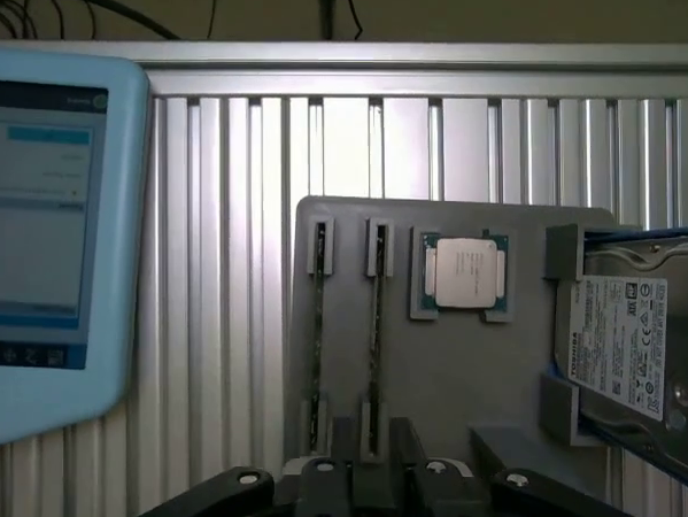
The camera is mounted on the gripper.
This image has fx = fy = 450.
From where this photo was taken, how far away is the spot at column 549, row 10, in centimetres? 112.6 centimetres
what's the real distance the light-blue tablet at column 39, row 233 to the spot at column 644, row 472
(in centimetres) 41.4 centimetres
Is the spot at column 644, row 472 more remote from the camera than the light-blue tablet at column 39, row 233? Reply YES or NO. YES
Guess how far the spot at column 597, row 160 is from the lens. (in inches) 12.0 inches
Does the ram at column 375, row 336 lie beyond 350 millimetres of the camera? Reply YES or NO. NO
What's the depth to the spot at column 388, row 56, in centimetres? 29.9 centimetres
